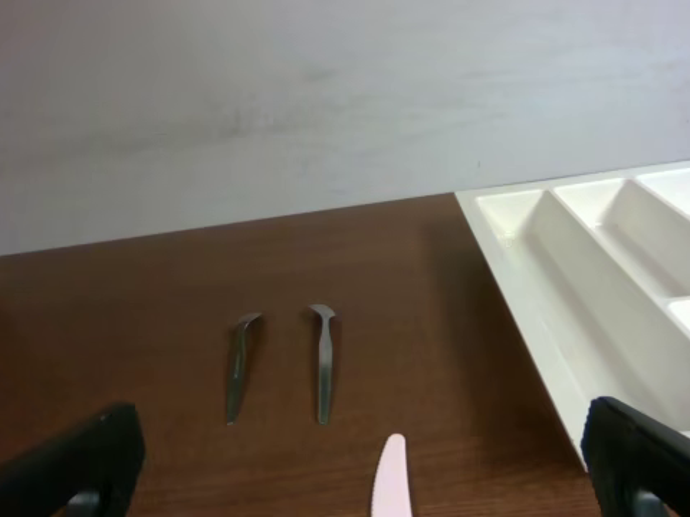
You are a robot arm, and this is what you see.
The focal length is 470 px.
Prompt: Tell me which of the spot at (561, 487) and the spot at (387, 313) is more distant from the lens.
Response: the spot at (387, 313)

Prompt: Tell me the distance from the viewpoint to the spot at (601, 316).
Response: 352 mm

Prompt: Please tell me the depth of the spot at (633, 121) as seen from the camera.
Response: 567 mm

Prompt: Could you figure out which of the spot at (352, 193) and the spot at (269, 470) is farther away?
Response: the spot at (352, 193)

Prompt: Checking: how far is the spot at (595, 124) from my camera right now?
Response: 570 mm

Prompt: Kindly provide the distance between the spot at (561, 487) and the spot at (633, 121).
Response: 502 mm

